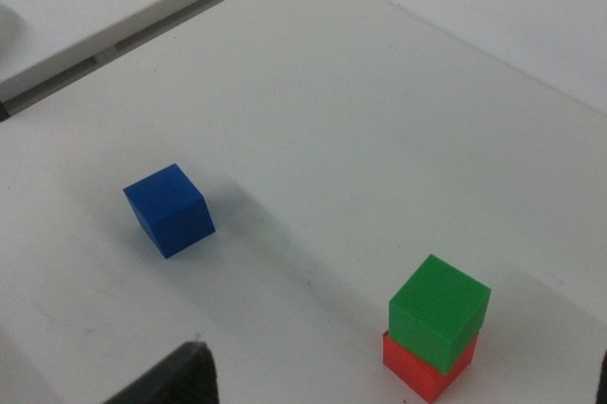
**Question:** More than 1.6 in wide: is that true of the blue cube at (164, 197)?
A) No
B) Yes
**Answer:** B

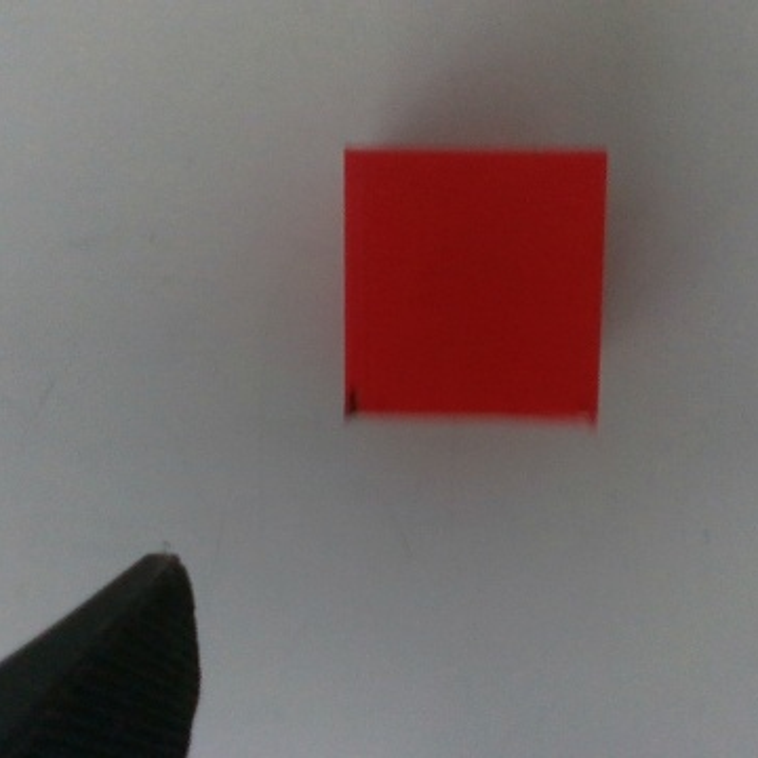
**Question:** More than 0.84 in wide: is that true of the red cube?
A) Yes
B) No
**Answer:** A

